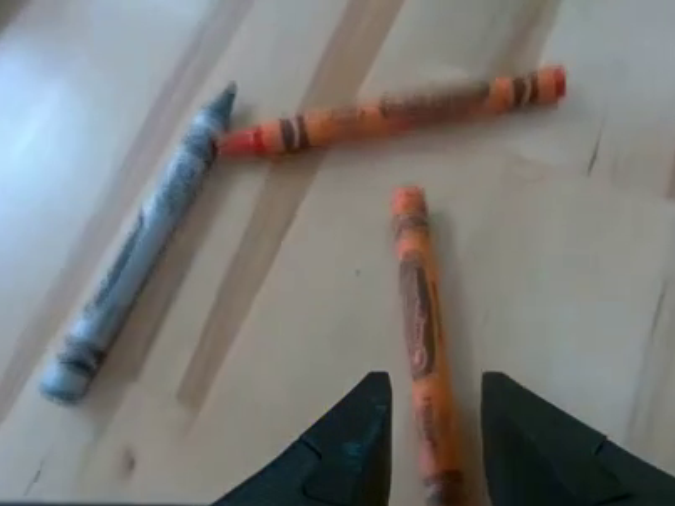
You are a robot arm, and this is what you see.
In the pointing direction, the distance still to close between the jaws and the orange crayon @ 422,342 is 15 millimetres.
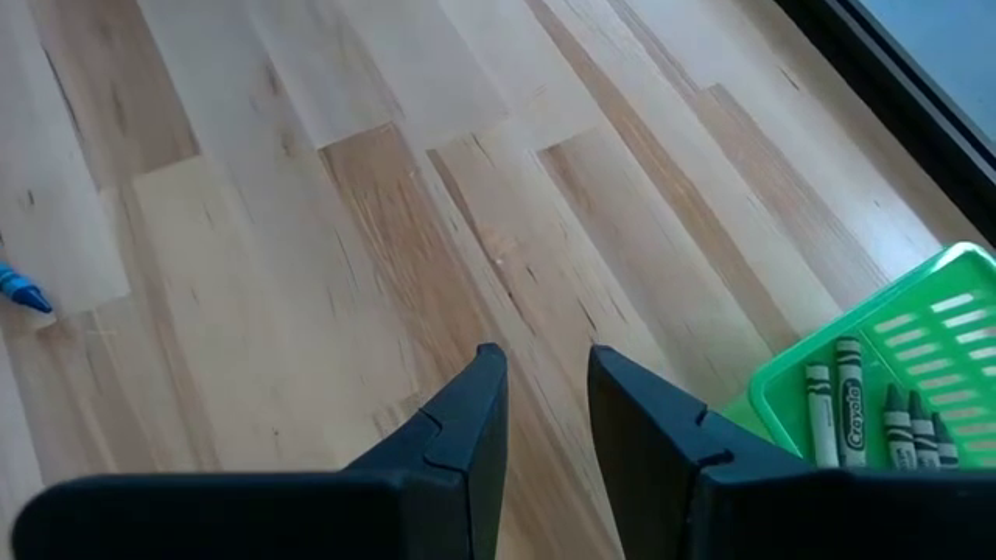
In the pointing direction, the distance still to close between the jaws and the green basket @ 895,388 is 90 millimetres.
